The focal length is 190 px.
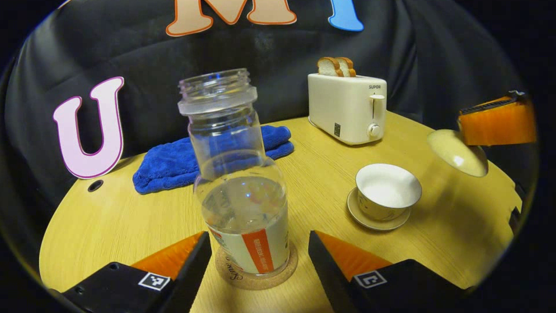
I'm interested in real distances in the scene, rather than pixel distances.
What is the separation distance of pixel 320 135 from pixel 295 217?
0.915 ft

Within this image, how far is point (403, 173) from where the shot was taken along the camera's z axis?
0.199m

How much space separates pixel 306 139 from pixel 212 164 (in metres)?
0.357

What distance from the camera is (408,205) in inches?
6.14

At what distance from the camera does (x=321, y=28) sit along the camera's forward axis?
416mm

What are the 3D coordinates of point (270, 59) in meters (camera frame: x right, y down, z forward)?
(-0.015, -0.300, 0.446)

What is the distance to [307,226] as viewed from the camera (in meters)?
0.205

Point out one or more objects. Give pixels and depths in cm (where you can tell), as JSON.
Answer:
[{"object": "folded blue towel", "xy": [189, 160], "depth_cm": 32.3}, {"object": "round cork coaster", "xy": [259, 280], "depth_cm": 13.6}, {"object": "round wooden table", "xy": [120, 224], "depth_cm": 19.5}, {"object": "white toaster", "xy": [346, 108], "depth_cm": 33.9}, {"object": "white teacup", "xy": [387, 189]}, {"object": "clear water bottle", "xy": [242, 195]}]

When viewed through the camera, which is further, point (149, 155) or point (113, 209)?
point (149, 155)

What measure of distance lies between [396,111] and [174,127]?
0.822 meters

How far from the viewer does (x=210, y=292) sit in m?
0.125

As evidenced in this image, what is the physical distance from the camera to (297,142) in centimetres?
41.4

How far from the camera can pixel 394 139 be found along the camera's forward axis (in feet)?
1.334

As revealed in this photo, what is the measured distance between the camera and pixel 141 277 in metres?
0.053

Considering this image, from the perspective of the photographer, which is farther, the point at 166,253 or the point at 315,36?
the point at 315,36

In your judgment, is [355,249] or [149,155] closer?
[355,249]

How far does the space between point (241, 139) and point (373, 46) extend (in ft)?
2.248

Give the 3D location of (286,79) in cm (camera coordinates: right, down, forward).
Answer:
(2.8, -24.8, 48.8)
